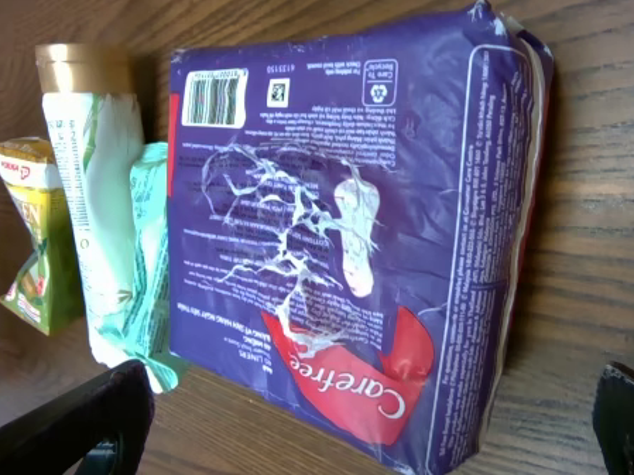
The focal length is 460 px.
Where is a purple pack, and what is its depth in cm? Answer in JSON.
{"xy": [356, 143], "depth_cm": 12.1}
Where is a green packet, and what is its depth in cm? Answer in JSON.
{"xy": [137, 328], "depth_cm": 23.2}
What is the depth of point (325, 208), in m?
0.127
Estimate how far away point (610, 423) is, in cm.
8.8
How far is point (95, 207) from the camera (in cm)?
25.5
